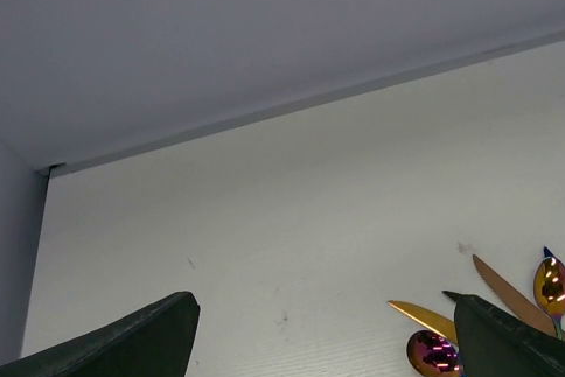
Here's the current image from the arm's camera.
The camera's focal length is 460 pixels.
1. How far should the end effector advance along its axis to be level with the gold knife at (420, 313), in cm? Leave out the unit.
14.7
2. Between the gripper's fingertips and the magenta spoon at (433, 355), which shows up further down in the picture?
The magenta spoon at (433, 355).
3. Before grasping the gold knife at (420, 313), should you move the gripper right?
Yes.
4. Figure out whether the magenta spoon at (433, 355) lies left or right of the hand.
right
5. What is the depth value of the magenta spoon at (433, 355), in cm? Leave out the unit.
39.5
